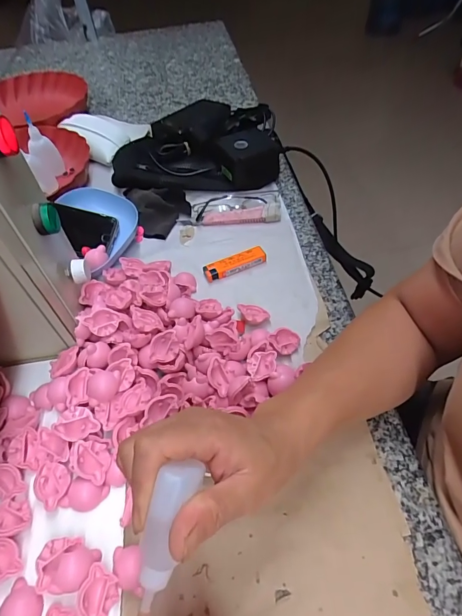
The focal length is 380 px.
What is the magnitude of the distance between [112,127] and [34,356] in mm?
456

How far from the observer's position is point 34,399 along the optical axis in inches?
14.53

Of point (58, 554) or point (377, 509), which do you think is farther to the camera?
point (377, 509)

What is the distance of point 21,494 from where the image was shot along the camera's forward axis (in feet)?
1.029

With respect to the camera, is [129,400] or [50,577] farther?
[129,400]

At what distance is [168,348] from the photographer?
0.381 m

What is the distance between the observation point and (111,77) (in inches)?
38.09

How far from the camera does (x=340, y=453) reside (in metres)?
0.340

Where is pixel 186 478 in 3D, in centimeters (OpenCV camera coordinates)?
(-2.2, 8.5, 19.0)

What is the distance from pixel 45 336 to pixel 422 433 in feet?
1.337

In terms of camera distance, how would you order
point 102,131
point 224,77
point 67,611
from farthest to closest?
point 224,77 → point 102,131 → point 67,611

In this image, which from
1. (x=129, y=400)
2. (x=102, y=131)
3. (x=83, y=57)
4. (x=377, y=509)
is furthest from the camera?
(x=83, y=57)

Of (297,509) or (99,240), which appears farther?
(99,240)

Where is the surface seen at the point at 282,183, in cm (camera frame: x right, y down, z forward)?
(8.1, -19.5, 59.3)

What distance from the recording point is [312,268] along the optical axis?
0.480m

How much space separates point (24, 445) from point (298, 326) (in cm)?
29.1

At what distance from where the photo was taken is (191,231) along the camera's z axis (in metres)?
0.539

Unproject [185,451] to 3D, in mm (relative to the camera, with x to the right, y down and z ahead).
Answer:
(-24, 76, 201)

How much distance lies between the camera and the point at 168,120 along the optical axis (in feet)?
2.226

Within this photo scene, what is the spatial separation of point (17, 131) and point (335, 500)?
762 mm

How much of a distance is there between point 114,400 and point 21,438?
8.2 cm

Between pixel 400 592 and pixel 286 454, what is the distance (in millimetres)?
148

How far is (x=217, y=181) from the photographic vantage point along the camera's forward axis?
0.596 metres
